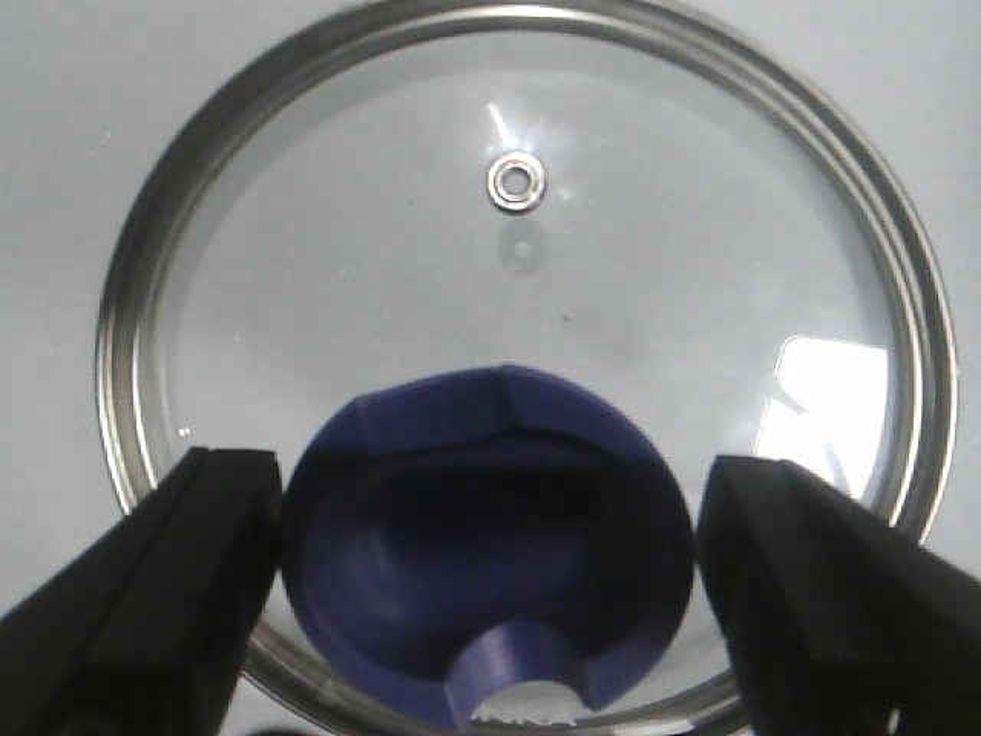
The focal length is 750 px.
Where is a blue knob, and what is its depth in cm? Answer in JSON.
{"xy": [491, 537], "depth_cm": 11.5}
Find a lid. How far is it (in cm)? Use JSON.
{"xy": [521, 293], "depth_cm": 15.9}
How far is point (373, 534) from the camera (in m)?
0.115
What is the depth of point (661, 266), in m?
0.155
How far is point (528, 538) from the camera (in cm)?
11.5
